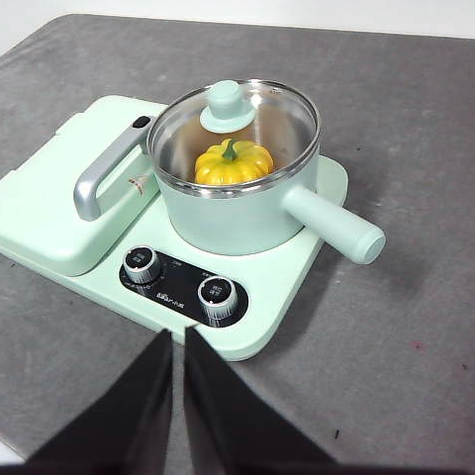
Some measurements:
**Question:** How long is the lid physically? Reply in plain English.
**Answer:** Looks like 6.0 inches.

**Question:** From the camera's point of view, which is nearer: the pumpkin or the small steamer? Reply in plain English.
**Answer:** It looks like the small steamer is nearer.

